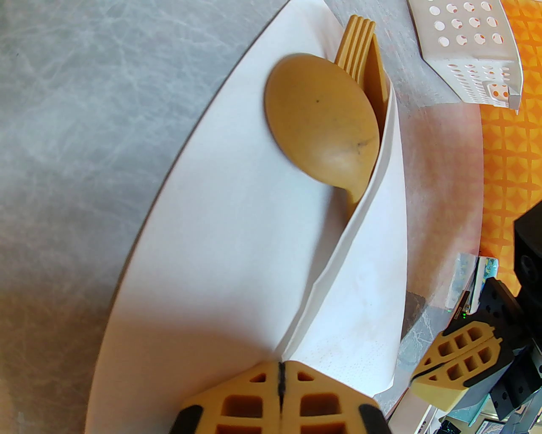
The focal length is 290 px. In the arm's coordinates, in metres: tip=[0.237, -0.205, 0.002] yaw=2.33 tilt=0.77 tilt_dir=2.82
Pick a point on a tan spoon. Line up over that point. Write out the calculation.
Tan spoon: at (322, 127)
Going straight down, the gripper lands at: (257, 356)
Error right in the image: about 0.005 m
Error up in the image: about 0.074 m
Image right, in the arm's axes = (cos(yaw), sin(yaw)) = (cos(2.33), sin(2.33)) = (-0.688, 0.725)
Image up, in the arm's axes = (-sin(yaw), cos(yaw)) = (-0.725, -0.688)
Move = error right * image right + error up * image up = 0.005 * (-0.688, 0.725) + 0.074 * (-0.725, -0.688) = (-0.057, -0.047) m
Goal = tip + move = (0.237, -0.205) + (-0.057, -0.047) = (0.180, -0.252) m
Length of the move = sqrt((-0.057)^2 + (-0.047)^2) = 0.074 m
Lined up before the move (within 0.02 m)? 0.074 >= 0.02, so no
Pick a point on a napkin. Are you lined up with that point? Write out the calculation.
Napkin: at (237, 262)
Going straight down, the gripper lands at: (257, 356)
Error right in the image: about -0.011 m
Error up in the image: about 0.036 m
Image right, in the arm's axes = (cos(yaw), sin(yaw)) = (cos(2.33), sin(2.33)) = (-0.688, 0.725)
Image up, in the arm's axes = (-sin(yaw), cos(yaw)) = (-0.725, -0.688)
Move = error right * image right + error up * image up = -0.011 * (-0.688, 0.725) + 0.036 * (-0.725, -0.688) = (-0.019, -0.033) m
Goal = tip + move = (0.237, -0.205) + (-0.019, -0.033) = (0.218, -0.238) m
Length of the move = sqrt((-0.019)^2 + (-0.033)^2) = 0.038 m
Lined up (within 0.02 m)? 0.038 >= 0.02, so no
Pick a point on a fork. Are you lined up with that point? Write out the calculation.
Fork: at (358, 46)
Going straight down, the gripper lands at: (257, 356)
Error right in the image: about 0.028 m
Error up in the image: about 0.108 m
Image right, in the arm's axes = (cos(yaw), sin(yaw)) = (cos(2.33), sin(2.33)) = (-0.688, 0.725)
Image up, in the arm's axes = (-sin(yaw), cos(yaw)) = (-0.725, -0.688)
Move = error right * image right + error up * image up = 0.028 * (-0.688, 0.725) + 0.108 * (-0.725, -0.688) = (-0.098, -0.054) m
Goal = tip + move = (0.237, -0.205) + (-0.098, -0.054) = (0.139, -0.259) m
Length of the move = sqrt((-0.098)^2 + (-0.054)^2) = 0.112 m
Lined up (within 0.02 m)? 0.112 >= 0.02, so no
